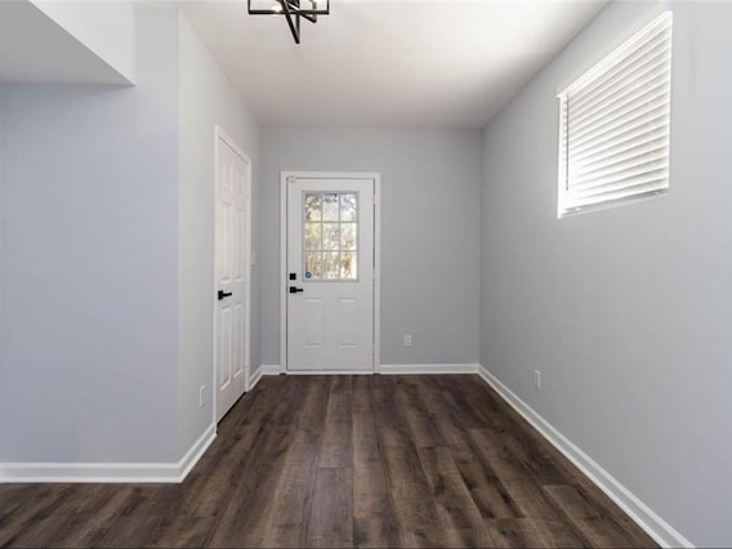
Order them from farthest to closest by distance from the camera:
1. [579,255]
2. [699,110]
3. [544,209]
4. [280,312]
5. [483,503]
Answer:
1. [280,312]
2. [544,209]
3. [579,255]
4. [483,503]
5. [699,110]

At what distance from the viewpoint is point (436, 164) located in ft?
15.7

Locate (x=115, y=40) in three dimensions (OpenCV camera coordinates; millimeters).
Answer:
(-1254, -1169, 2231)

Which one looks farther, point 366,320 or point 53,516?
point 366,320

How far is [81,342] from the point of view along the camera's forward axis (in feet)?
7.94

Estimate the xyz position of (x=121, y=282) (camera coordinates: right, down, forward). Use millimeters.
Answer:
(-1331, 45, 2432)

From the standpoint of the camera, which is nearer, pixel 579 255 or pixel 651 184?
pixel 651 184

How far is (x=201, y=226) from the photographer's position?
2.83m

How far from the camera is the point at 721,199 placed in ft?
5.45

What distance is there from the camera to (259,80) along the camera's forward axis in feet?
11.3

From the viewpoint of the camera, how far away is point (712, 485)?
1694 mm

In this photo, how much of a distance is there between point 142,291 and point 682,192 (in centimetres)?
260

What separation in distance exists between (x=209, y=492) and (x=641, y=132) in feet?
9.10

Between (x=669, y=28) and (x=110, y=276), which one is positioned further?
(x=110, y=276)

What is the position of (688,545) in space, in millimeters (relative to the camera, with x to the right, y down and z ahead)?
(1257, 1057, 1793)

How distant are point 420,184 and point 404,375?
79.0 inches

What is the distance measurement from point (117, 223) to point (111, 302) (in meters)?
0.43

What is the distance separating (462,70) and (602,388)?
2.32 m

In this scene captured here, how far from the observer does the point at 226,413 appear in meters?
3.45

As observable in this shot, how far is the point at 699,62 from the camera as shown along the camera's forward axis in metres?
1.78

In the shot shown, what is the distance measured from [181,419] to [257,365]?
2.01 metres

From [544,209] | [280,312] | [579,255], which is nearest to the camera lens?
[579,255]

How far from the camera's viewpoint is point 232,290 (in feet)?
11.9
